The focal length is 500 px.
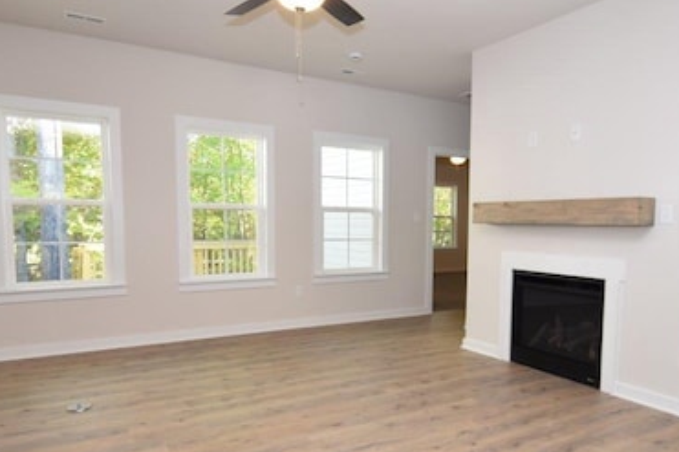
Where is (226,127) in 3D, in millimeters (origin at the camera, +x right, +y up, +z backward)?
(-1135, 1016, -5466)

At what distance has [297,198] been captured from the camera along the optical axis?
19.1ft

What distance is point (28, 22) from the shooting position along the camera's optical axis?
4579 millimetres

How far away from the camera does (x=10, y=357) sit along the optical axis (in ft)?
15.4

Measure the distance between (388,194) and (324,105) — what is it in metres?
1.33

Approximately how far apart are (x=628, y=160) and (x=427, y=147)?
3440 mm

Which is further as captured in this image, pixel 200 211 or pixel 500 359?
pixel 200 211

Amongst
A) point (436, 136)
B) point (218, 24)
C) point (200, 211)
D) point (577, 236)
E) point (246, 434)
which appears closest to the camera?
point (246, 434)

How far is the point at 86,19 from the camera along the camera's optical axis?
440cm

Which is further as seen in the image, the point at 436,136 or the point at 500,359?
the point at 436,136

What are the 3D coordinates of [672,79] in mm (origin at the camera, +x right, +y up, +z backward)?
(2125, 931, -3005)

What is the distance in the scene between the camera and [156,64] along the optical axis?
5.14 m

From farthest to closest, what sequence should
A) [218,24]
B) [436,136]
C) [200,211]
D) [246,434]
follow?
[436,136], [200,211], [218,24], [246,434]

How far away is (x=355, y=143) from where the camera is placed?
20.1 ft

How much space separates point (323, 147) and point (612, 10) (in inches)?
133

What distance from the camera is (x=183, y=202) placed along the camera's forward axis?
529 centimetres

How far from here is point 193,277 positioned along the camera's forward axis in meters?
5.35

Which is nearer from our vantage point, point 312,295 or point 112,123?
point 112,123

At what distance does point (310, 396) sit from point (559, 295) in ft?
6.81

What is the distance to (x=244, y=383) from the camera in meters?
3.87

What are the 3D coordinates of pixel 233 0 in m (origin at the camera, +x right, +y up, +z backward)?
(-0.74, 1.62, -3.84)

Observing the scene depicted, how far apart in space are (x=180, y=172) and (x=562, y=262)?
3716mm

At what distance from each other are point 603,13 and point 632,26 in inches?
10.8
